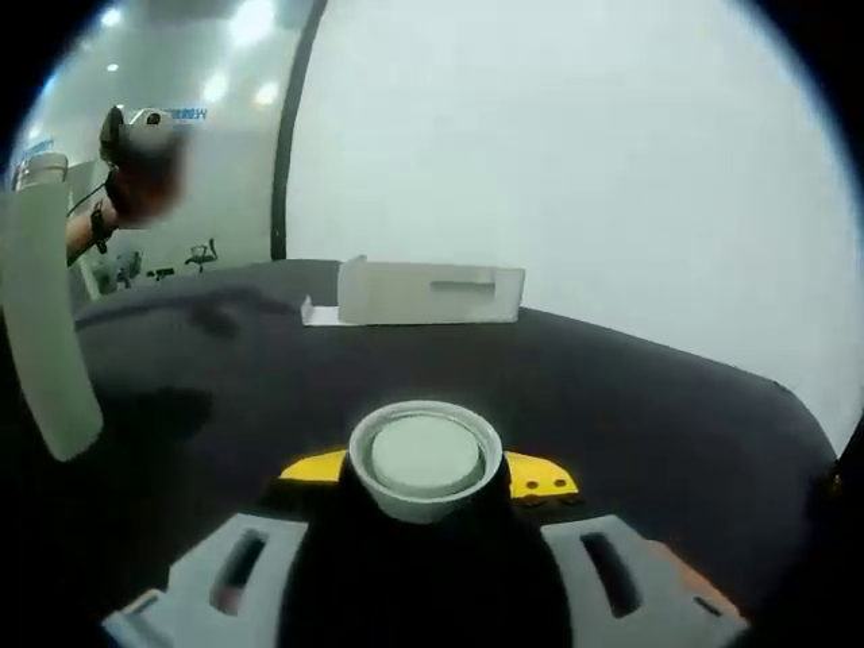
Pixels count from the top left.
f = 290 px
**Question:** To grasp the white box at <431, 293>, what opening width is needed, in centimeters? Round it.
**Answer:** Something like 6 centimeters.

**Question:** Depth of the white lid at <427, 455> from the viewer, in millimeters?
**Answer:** Around 104 millimeters.

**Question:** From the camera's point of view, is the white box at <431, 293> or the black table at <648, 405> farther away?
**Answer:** The white box is further.

